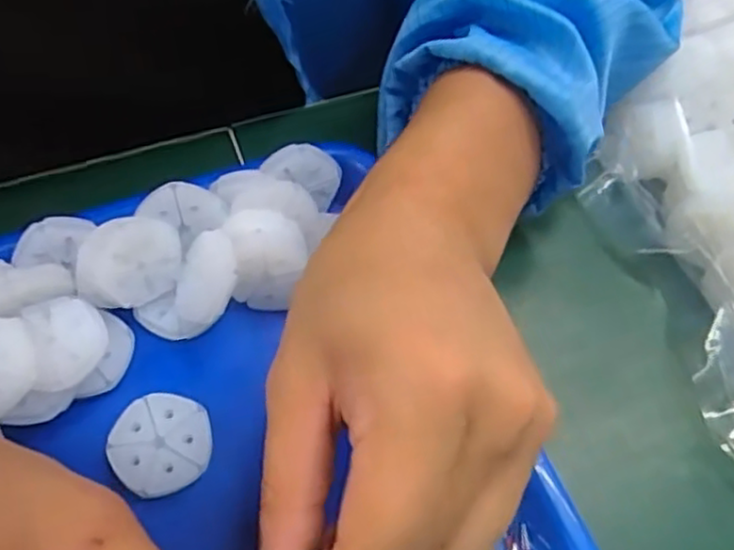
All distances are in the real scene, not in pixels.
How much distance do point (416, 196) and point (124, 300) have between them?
130 mm

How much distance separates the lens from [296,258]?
28.7 centimetres

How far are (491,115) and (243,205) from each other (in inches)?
4.21

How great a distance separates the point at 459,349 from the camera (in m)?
0.177

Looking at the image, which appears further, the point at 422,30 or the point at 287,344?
the point at 422,30

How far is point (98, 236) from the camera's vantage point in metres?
0.272

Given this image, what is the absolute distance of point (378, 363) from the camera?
0.573 feet

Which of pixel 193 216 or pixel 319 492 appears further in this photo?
pixel 193 216

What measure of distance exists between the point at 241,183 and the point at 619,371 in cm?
18.5

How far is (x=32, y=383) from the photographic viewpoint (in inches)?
9.84

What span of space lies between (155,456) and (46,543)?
90mm

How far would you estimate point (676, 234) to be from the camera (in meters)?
0.316

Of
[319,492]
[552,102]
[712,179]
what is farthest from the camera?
[712,179]

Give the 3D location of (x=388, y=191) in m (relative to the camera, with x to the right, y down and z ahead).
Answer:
(0.007, -0.029, 0.240)

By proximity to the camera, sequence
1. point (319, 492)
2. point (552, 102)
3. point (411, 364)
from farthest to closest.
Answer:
point (552, 102), point (319, 492), point (411, 364)

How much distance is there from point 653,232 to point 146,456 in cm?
24.5

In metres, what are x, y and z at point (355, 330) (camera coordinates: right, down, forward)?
(-0.003, 0.015, 0.184)

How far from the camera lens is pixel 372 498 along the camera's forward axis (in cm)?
16.6

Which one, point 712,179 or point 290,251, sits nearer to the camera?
point 290,251

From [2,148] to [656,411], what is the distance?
0.321 m

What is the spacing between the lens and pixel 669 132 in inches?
12.63

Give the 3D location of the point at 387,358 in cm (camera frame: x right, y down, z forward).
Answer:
(0.5, 2.1, 17.3)

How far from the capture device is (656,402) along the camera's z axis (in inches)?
11.63
